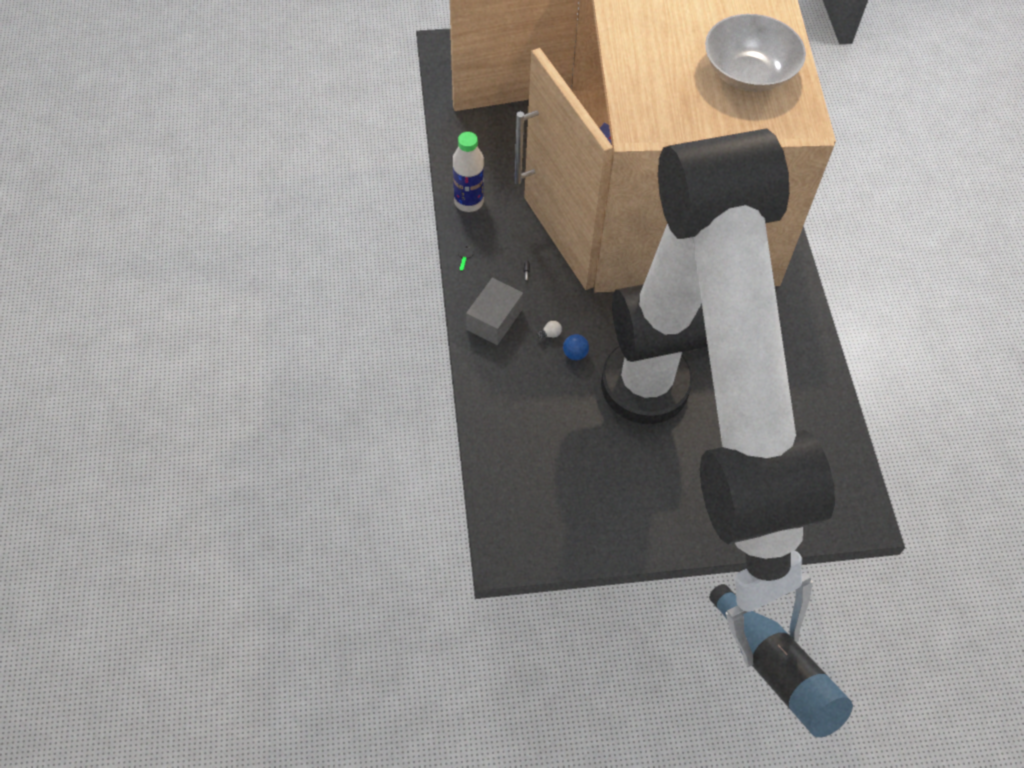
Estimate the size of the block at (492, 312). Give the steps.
Physical size ≈ 9.1 cm
Opposite edges: (477, 334), (511, 287)
Size in the image = √((511 - 477)² + (334 - 287)²) = 58 px
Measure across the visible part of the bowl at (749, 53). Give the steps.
Physical size ≈ 13.8 cm
Opposite edges: (706, 53), (805, 53)
Size in the image = 805 - 706 = 99 px
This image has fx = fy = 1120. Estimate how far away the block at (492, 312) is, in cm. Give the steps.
Distance from the camera = focal length × physical size / size in the image = 1120 × 9.1 / 58 = 175.7 cm
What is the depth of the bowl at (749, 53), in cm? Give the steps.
Distance from the camera = focal length × physical size / size in the image = 1120 × 13.8 / 99 = 156.1 cm
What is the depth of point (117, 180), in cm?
277.2
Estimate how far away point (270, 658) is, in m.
2.167
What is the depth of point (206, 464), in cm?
237.8
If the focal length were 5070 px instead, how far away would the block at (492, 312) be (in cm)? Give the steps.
Distance from the camera = focal length × physical size / size in the image = 5070 × 9.1 / 58 = 795.5 cm
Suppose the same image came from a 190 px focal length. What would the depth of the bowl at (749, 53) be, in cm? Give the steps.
Distance from the camera = focal length × physical size / size in the image = 190 × 13.8 / 99 = 26.5 cm
